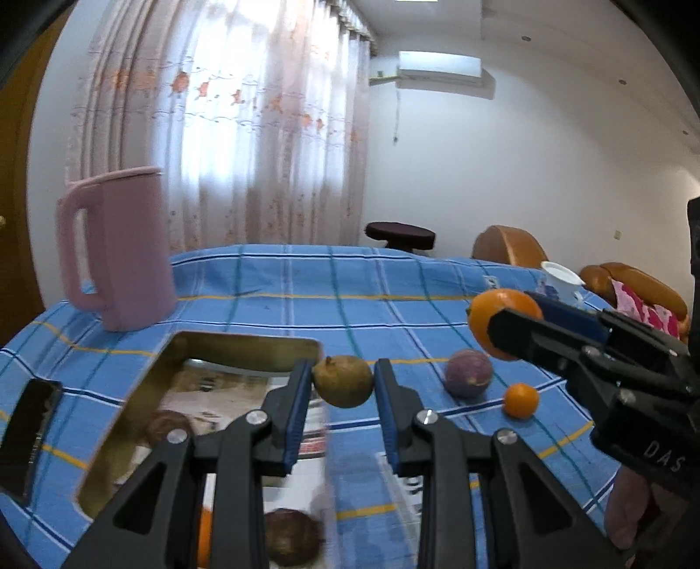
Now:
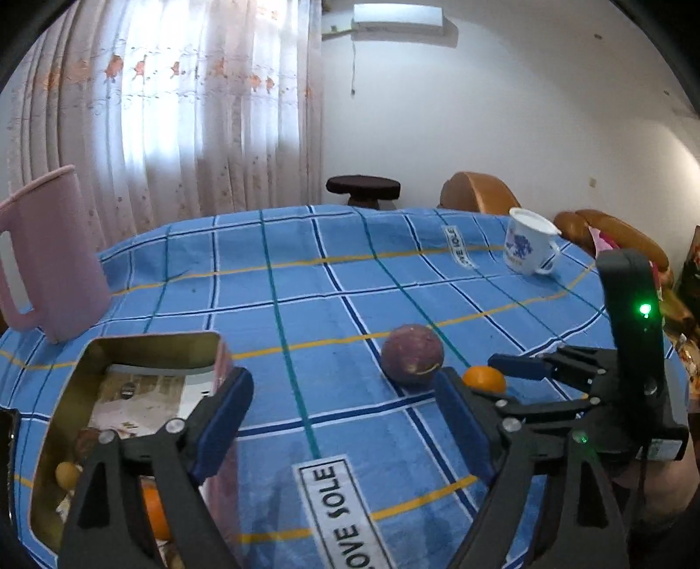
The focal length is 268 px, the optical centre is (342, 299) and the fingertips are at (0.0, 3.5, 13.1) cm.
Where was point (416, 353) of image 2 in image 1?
[475, 370]
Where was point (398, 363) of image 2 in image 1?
[459, 377]
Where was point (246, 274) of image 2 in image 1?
[316, 300]
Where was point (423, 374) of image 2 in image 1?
[481, 386]
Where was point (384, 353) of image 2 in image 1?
[447, 370]
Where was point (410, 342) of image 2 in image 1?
[469, 360]
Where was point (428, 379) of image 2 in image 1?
[481, 393]
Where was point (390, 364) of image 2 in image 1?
[452, 379]
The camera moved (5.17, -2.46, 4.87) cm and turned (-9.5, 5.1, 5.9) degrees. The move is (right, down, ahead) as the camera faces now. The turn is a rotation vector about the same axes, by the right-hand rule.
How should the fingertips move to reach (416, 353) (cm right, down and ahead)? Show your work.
In image 1: (475, 370)
Lens distortion: too large to triangulate
Depth by eye ≈ 19.0 cm
Right of the camera ≈ 5.5 cm
Down from the camera ≈ 4.0 cm
Offset = (right, down, depth) - fingertips = (5.5, 4.0, 19.0) - (0.0, 3.5, 13.1) = (5.5, 0.5, 5.9) cm
Between the fingers? no
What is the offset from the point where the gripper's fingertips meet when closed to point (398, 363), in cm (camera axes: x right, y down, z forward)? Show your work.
In image 1: (459, 377)
Lens distortion: too large to triangulate
Depth by eye ≈ 19.4 cm
Right of the camera ≈ 4.2 cm
Down from the camera ≈ 4.8 cm
Offset = (right, down, depth) - fingertips = (4.2, 4.8, 19.4) - (0.0, 3.5, 13.1) = (4.2, 1.3, 6.3) cm
Between the fingers? no
